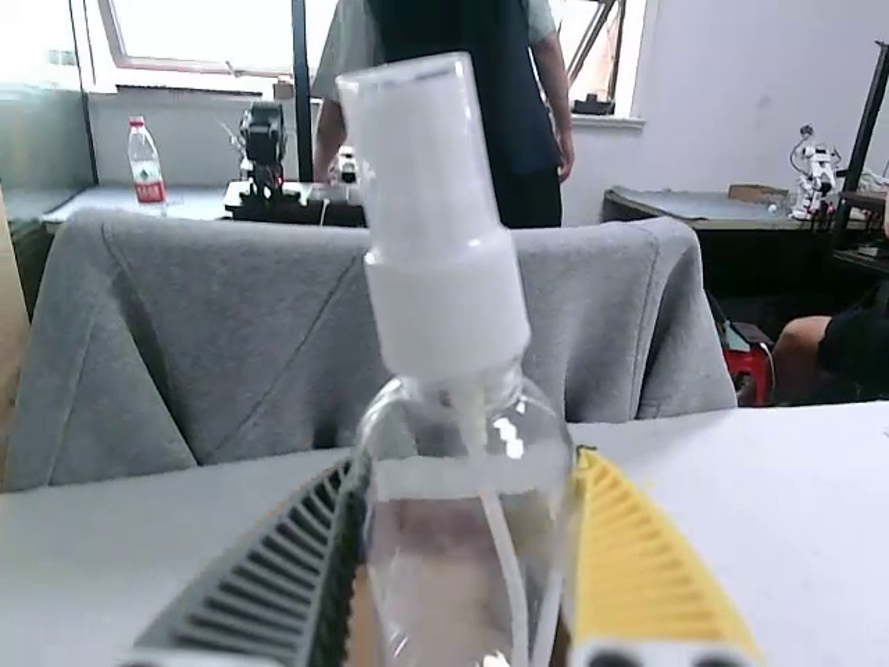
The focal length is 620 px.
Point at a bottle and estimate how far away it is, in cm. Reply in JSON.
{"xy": [140, 149], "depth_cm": 121.8}
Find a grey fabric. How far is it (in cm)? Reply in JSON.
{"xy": [196, 343], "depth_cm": 45.1}
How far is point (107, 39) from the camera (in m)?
1.659
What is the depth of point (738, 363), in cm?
155.1
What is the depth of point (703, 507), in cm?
45.7
